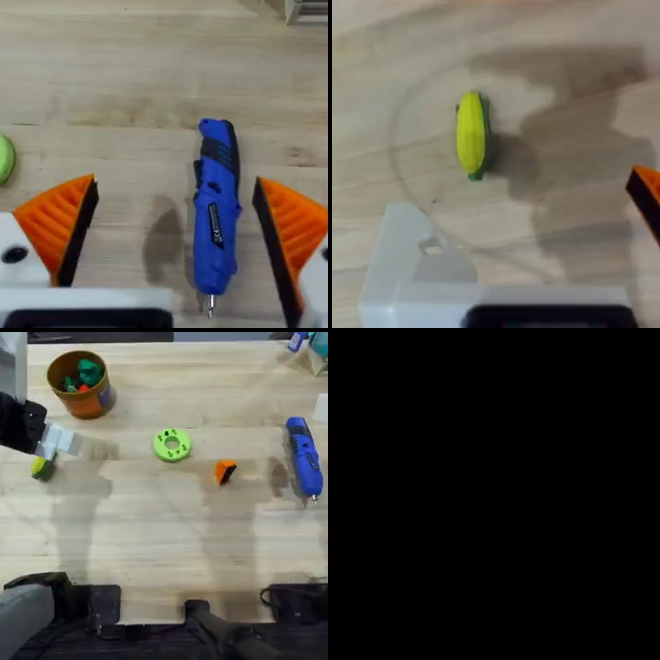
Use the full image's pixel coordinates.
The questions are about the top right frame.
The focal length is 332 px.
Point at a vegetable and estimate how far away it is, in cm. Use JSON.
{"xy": [471, 134], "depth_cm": 33.4}
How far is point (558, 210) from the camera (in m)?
0.367
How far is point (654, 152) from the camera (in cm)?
33.7
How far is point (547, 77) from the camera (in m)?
0.344
